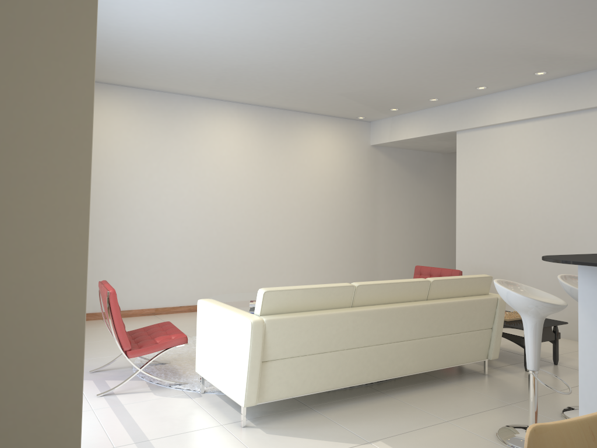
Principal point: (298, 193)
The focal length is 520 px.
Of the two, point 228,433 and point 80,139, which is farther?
point 228,433

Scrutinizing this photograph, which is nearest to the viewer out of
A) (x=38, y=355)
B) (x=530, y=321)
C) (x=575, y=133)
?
(x=38, y=355)

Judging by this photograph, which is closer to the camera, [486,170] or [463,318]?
[463,318]

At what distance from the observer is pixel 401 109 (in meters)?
8.35

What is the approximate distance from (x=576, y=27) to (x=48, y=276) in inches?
196

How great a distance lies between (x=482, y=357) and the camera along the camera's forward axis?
15.3ft

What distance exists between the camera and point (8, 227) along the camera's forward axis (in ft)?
4.26

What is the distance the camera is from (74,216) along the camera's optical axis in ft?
4.53

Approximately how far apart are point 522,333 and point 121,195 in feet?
18.3

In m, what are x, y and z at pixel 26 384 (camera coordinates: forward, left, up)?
(1.31, 0.69, -0.48)

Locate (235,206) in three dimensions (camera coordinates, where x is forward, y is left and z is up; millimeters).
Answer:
(7993, 980, -197)

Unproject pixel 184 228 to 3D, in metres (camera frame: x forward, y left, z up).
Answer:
(7.55, 1.67, -0.52)

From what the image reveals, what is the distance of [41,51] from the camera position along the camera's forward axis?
135 cm

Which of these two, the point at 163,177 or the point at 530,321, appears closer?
the point at 530,321

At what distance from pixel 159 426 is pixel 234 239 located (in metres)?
4.60

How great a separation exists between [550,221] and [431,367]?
10.5 feet

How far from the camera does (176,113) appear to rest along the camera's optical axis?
7546mm

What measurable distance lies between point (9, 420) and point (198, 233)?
6422mm

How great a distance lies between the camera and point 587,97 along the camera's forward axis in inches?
239

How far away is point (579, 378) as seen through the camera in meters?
3.00

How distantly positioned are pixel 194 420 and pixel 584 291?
264 centimetres

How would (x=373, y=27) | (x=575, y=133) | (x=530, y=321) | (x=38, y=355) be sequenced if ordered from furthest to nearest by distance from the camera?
(x=575, y=133), (x=373, y=27), (x=530, y=321), (x=38, y=355)

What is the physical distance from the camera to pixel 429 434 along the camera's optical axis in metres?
3.40
